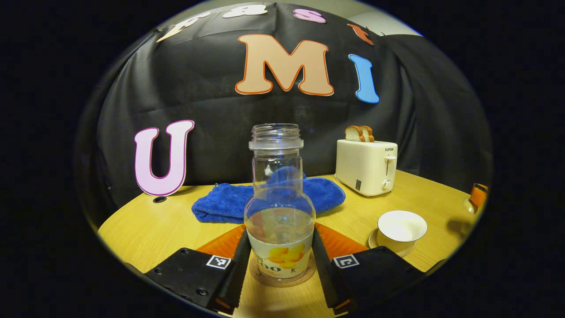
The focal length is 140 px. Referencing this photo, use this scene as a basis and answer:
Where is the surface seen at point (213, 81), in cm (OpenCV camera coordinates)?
(-22.2, -30.1, 35.2)

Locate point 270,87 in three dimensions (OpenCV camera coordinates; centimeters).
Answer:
(-3.5, -27.8, 40.4)

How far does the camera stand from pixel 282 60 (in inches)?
14.85

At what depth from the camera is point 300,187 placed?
10.2 cm

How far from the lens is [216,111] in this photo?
389 mm

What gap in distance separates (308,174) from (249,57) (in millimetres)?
536

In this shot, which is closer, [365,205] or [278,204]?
[278,204]

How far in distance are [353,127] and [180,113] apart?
1.845 feet

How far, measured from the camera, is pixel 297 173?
9.8cm

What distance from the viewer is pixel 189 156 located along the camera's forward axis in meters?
0.410

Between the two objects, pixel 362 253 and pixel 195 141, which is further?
pixel 195 141

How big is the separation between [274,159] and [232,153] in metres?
0.387

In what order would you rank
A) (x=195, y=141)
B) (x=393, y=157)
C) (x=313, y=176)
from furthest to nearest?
(x=313, y=176) → (x=195, y=141) → (x=393, y=157)

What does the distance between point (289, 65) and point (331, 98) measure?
0.693 feet

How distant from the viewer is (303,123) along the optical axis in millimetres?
467

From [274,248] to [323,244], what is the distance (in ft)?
0.126

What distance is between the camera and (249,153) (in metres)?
0.458

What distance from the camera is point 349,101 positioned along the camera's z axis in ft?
1.602

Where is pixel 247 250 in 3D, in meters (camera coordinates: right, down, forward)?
(-0.030, 0.088, 0.100)

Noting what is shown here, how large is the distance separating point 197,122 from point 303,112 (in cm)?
36.2

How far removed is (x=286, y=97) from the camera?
42.9cm

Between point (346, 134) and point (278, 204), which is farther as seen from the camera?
point (346, 134)

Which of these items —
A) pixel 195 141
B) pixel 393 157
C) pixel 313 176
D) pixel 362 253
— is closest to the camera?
pixel 362 253
